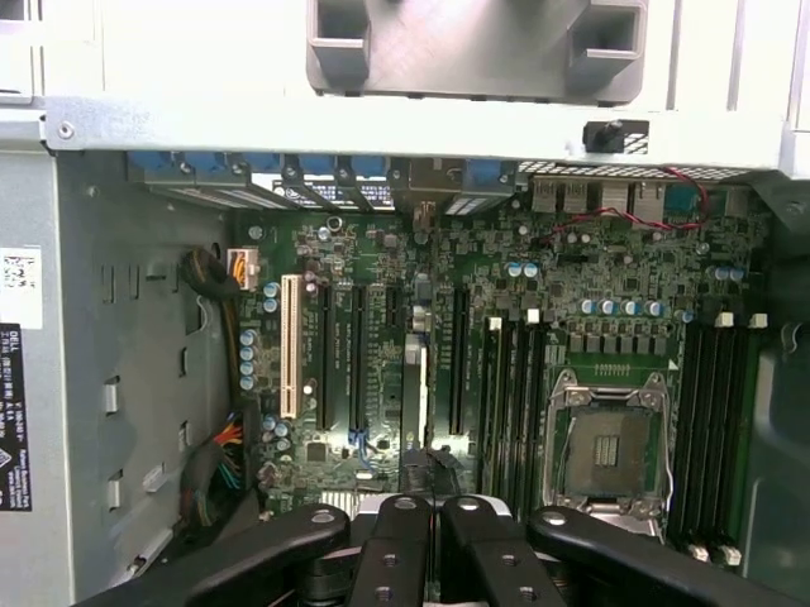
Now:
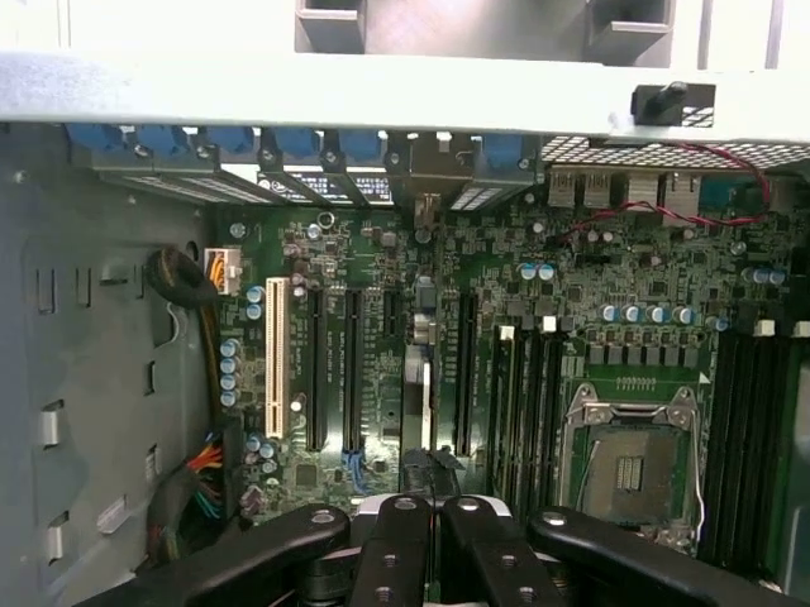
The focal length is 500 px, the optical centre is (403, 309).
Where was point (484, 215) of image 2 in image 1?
[475, 219]
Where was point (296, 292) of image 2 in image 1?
[308, 288]
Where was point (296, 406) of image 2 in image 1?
[308, 390]
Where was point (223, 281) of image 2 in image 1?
[244, 278]
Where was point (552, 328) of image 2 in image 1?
[535, 319]
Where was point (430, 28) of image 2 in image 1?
[428, 51]
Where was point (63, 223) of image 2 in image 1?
[120, 228]
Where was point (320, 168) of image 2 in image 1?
[331, 178]
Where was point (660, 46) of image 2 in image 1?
[633, 67]
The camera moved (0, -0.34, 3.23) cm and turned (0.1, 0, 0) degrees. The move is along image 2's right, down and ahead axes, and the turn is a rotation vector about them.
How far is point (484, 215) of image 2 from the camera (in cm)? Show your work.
In image 1: (475, 219)
Lens distortion: small
With the camera's turn undone = (475, 219) rotated by (-0.1, 0, 0) degrees = (475, 220)
Parallax in x = 475 - 484 = -9 px, too small to triangulate
Estimated depth ≈ 26.8 cm
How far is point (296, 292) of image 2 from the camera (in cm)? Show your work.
In image 1: (308, 288)
Lens distortion: small
With the camera's turn undone = (308, 288) rotated by (-0.1, 0, 0) degrees = (308, 289)
Parallax in x = 308 - 296 = 12 px
Pixels from centre = 308 - 403 = -95 px
Depth = (focal length × move right - pixels from centre × move ahead) / parallax = (500 × 0 - (-95) × 3.23) / 12 = (0 - (-306.85)) / 12 = 306.85 / 12 = 25.6 cm
